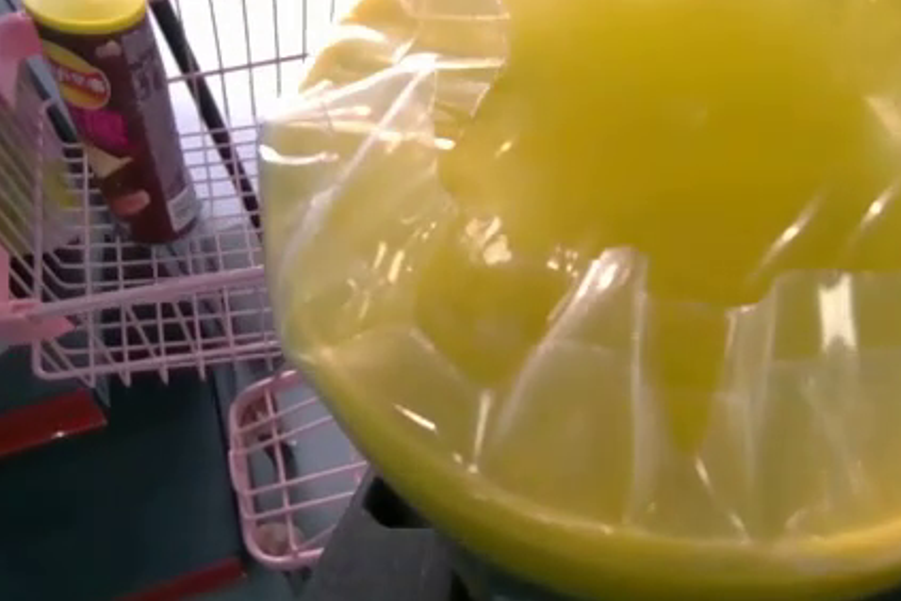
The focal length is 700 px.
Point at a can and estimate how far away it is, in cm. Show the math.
Pixel: (82, 1)
Edges: (72, 118), (165, 80)
Size in the image = sqrt((165 - 72)**2 + (118 - 80)**2) = 100 px
Real size ~ 6.8 cm
Depth = focal length * real size / size in the image = 700 * 6.8 / 100 = 47.6 cm
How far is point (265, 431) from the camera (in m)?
1.10
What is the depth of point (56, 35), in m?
0.44
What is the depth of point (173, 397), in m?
1.05
